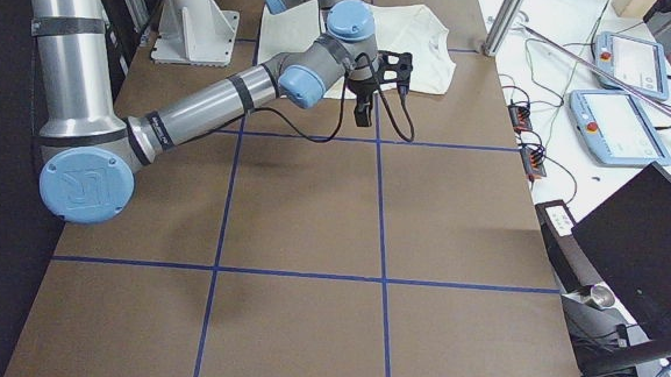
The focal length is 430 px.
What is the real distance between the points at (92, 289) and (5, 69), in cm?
51.5
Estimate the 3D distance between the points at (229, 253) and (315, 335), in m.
0.28
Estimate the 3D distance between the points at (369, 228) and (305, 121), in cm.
37.6
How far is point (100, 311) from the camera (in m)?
0.96
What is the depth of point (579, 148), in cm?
134.7
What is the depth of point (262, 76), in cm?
80.8
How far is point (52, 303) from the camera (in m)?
0.97
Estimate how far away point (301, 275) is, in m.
1.01
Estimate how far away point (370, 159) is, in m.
1.20
